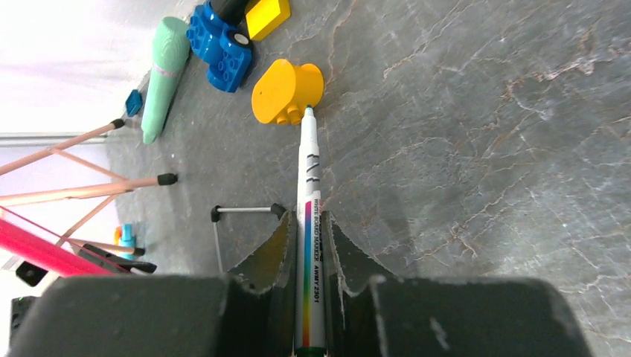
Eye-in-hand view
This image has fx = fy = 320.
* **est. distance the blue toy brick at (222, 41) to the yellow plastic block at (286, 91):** 4.4 inches
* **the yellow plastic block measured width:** 2.5 inches
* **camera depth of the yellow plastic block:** 10.0 inches
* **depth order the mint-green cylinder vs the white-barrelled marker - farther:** The mint-green cylinder
